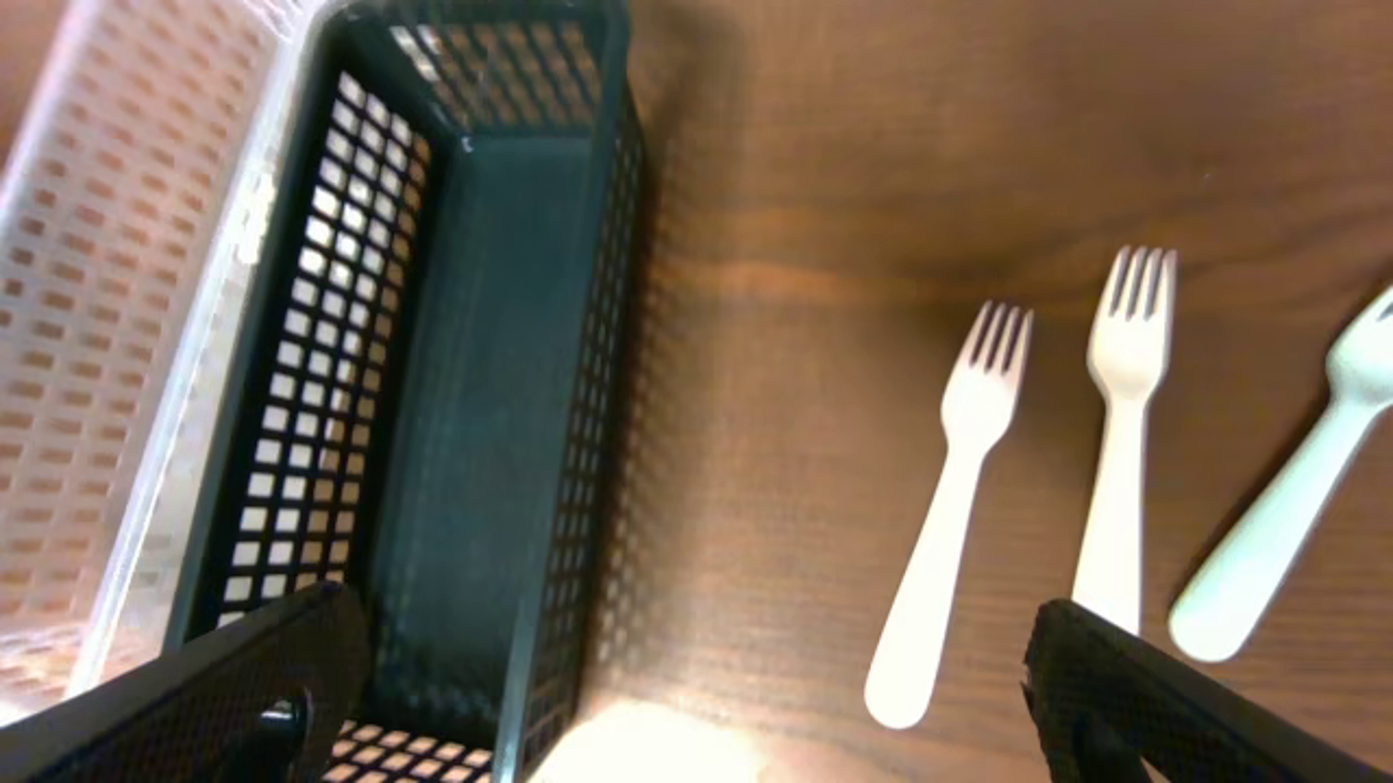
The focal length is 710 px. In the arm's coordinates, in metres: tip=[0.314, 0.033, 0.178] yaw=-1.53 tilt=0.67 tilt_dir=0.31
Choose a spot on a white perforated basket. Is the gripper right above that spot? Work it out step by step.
White perforated basket: at (146, 148)
Going straight down, the gripper lands at: (794, 578)
Error right in the image ≈ -0.291 m
Error up in the image ≈ 0.193 m
Image right, in the arm's axes = (cos(yaw), sin(yaw)) = (cos(-1.53), sin(-1.53)) = (0.041, -0.999)
Image up, in the arm's axes = (-sin(yaw), cos(yaw)) = (0.999, 0.041)
Move = error right × image right + error up × image up = -0.291 × (0.041, -0.999) + 0.193 × (0.999, 0.041) = (0.181, 0.299) m
New position = tip + move = (0.314, 0.033) + (0.181, 0.299) = (0.495, 0.332) m
Length of the move = √(0.181² + 0.299²) = 0.350 m
Lined up (within 0.02 m)? 0.350 ≥ 0.02, so no
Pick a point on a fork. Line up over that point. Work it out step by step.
Fork: at (984, 381)
Going straight down, the gripper lands at: (794, 578)
Error right in the image ≈ 0.075 m
Error up in the image ≈ 0.075 m
Image right, in the arm's axes = (cos(yaw), sin(yaw)) = (cos(-1.53), sin(-1.53)) = (0.041, -0.999)
Image up, in the arm's axes = (-sin(yaw), cos(yaw)) = (0.999, 0.041)
Move = error right × image right + error up × image up = 0.075 × (0.041, -0.999) + 0.075 × (0.999, 0.041) = (0.078, -0.072) m
New position = tip + move = (0.314, 0.033) + (0.078, -0.072) = (0.392, -0.039) m
Length of the move = √(0.078² + (-0.072)²) = 0.106 m
Lined up before moving (within 0.02 m)? 0.106 ≥ 0.02, so no
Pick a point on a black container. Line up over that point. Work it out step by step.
Black container: at (403, 479)
Going straight down, the gripper lands at: (794, 578)
Error right in the image ≈ -0.170 m
Error up in the image ≈ 0.041 m
Image right, in the arm's axes = (cos(yaw), sin(yaw)) = (cos(-1.53), sin(-1.53)) = (0.041, -0.999)
Image up, in the arm's axes = (-sin(yaw), cos(yaw)) = (0.999, 0.041)
Move = error right × image right + error up × image up = -0.170 × (0.041, -0.999) + 0.041 × (0.999, 0.041) = (0.034, 0.172) m
New position = tip + move = (0.314, 0.033) + (0.034, 0.172) = (0.348, 0.205) m
Length of the move = √(0.034² + 0.172²) = 0.175 m
Lined up before moving (within 0.02 m)? 0.175 ≥ 0.02, so no
